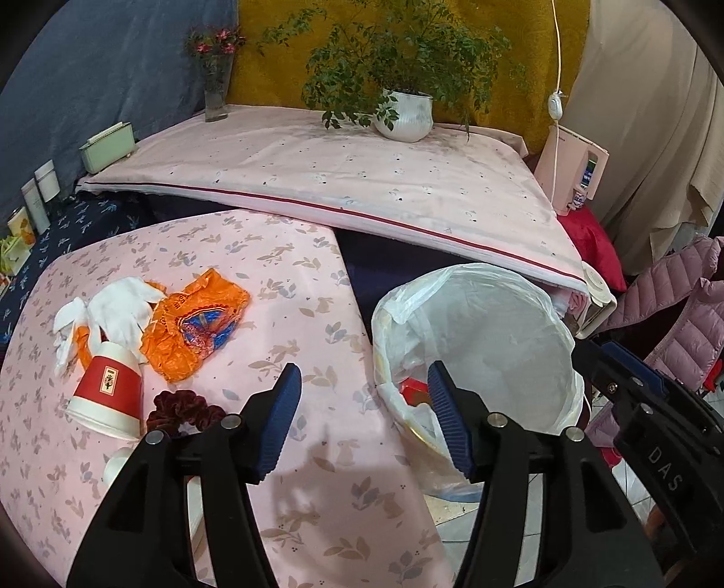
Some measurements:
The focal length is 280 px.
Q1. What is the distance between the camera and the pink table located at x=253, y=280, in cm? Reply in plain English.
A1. Estimated at 32.1 centimetres.

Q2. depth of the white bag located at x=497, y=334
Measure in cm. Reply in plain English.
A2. Roughly 37.7 centimetres.

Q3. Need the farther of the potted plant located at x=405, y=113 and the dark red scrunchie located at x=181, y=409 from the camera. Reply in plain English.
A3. That's the potted plant.

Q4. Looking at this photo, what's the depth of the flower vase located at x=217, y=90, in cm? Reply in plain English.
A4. 75.9 centimetres.

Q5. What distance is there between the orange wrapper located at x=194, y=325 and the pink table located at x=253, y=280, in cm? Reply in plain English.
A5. Around 9.5 centimetres, point to point.

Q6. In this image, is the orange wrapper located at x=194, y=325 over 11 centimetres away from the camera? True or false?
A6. true

